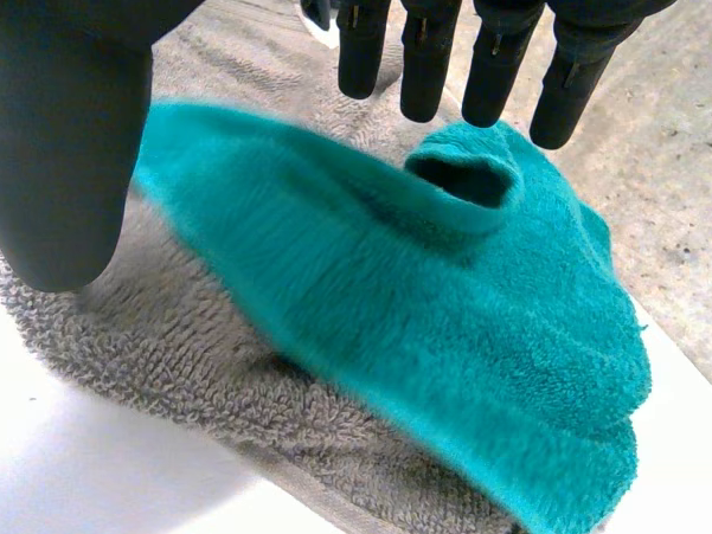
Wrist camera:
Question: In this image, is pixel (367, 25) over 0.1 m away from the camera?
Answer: Yes.

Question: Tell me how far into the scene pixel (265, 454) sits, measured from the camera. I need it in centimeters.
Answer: 14.3 cm.

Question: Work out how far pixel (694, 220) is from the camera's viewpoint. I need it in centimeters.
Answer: 52.9 cm.

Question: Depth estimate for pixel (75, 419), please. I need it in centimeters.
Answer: 12.5 cm.

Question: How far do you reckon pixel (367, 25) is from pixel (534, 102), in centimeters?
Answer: 55.9 cm.

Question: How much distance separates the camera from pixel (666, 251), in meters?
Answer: 0.548 m.

